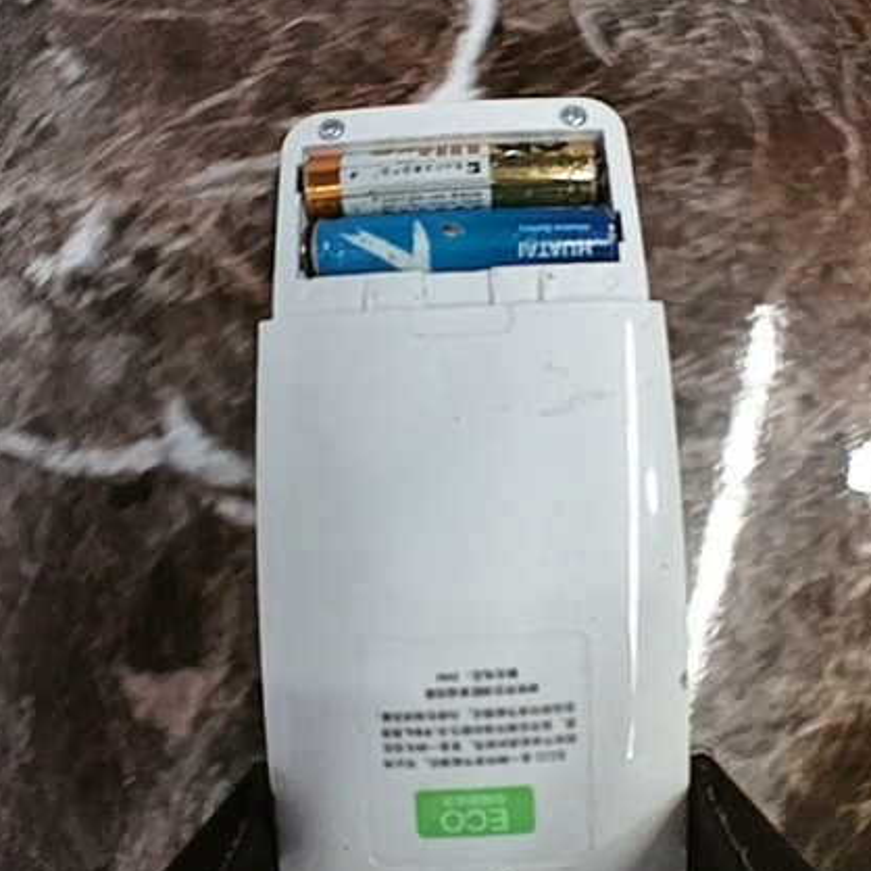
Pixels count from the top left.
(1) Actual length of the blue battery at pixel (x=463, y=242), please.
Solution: 4.3 centimeters
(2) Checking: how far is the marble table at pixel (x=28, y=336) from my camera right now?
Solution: 11.1 centimeters
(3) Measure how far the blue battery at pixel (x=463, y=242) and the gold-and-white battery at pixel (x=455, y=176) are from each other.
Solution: 1.1 centimeters
